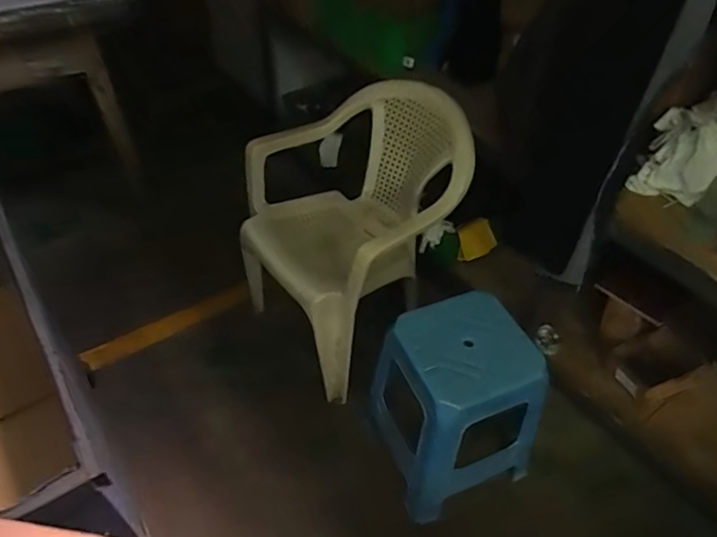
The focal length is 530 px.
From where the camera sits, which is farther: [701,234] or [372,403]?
[372,403]

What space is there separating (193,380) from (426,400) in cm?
75.2

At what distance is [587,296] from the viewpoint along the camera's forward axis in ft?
4.539

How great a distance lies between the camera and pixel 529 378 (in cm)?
109.2

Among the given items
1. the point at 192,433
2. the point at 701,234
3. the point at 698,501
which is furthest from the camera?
the point at 192,433

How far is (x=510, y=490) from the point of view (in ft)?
4.320

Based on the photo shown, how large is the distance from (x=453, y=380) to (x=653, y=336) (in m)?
0.645

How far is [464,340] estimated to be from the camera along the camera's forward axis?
3.836 ft

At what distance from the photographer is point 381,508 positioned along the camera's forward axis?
132.4cm

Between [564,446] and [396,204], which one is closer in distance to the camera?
[564,446]

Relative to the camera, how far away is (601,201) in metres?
1.057

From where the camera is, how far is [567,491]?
1.289m

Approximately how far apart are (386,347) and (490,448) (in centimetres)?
34.4

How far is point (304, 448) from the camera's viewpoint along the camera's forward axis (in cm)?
141.2

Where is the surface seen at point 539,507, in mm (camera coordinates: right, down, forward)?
(453, 598, 1290)

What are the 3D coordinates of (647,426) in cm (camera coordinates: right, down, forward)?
(72.6, 39.7, 128.6)

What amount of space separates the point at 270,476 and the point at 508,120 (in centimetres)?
106.1

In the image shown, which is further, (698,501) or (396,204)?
(396,204)

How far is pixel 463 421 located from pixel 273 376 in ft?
2.067

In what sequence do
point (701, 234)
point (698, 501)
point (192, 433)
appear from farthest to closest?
point (192, 433), point (698, 501), point (701, 234)

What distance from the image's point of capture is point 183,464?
1391 millimetres

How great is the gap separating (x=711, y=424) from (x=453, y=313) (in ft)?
2.280

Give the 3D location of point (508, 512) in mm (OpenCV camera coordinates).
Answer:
(376, 611, 1293)
